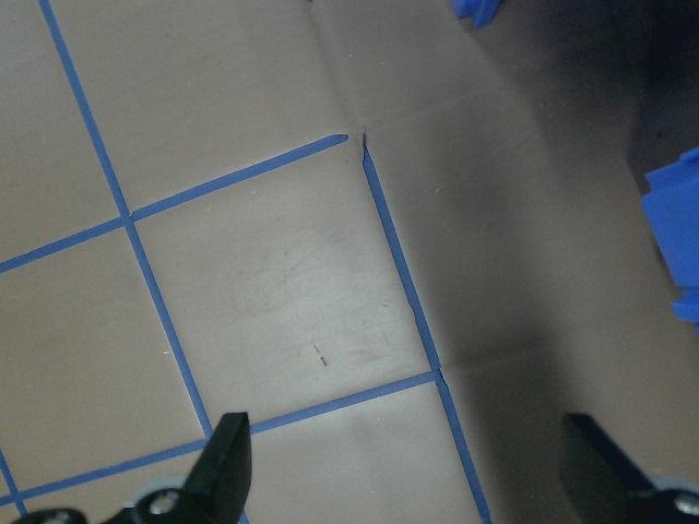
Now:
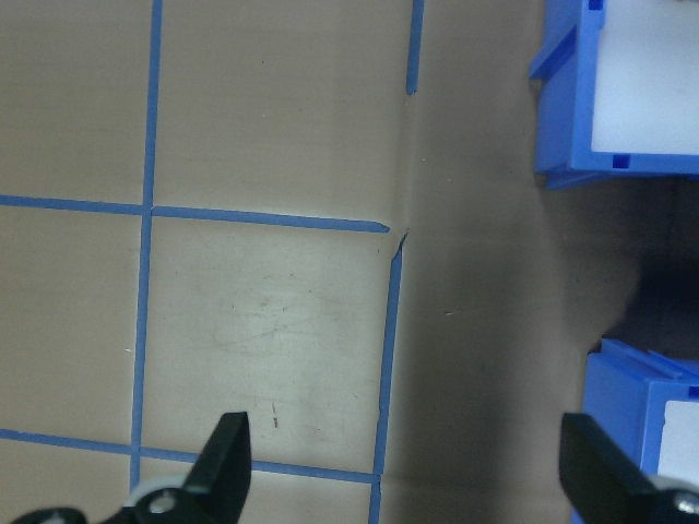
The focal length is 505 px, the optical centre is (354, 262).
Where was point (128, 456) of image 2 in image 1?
hidden
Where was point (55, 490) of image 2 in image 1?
hidden
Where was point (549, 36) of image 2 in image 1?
out of view
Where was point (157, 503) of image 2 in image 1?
on the gripper
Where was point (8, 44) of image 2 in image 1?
out of view
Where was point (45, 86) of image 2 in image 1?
out of view
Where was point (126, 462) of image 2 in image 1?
hidden
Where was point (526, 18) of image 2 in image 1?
out of view
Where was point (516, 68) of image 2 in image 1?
out of view
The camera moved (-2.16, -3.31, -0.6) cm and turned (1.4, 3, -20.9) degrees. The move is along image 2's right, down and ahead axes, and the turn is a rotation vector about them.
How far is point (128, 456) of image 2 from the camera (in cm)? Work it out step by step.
Match in image 1: hidden, so can't triangulate
Depth by eye ≈ 50.1 cm
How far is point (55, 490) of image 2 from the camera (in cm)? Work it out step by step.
Match in image 1: hidden, so can't triangulate
Depth by eye ≈ 51.2 cm
